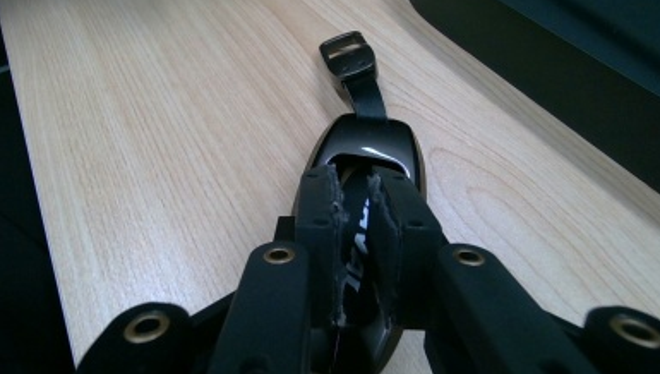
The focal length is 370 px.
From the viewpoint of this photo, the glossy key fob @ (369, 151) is 11 cm away.
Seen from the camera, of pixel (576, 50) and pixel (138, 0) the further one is pixel (138, 0).
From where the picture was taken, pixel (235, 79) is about 17 cm away.
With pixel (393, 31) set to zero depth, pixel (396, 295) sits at -11 cm.
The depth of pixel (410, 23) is 19 cm.
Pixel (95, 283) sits 12 cm from the camera.
